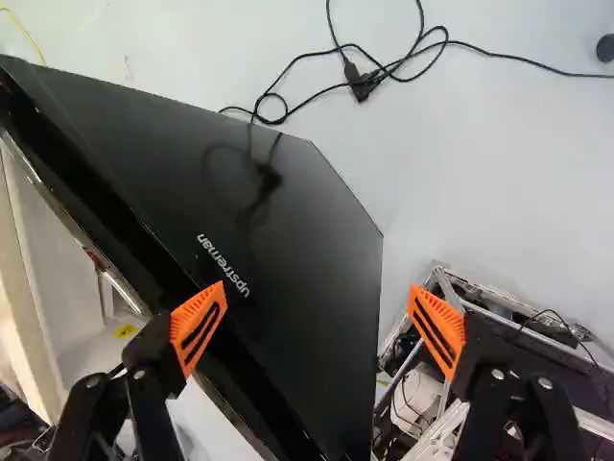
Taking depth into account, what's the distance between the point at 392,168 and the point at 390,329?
The distance is about 67.7 cm.
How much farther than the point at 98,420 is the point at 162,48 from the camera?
Depth difference is 84.2 cm.
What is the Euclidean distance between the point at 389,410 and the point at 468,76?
Around 105.5 cm.
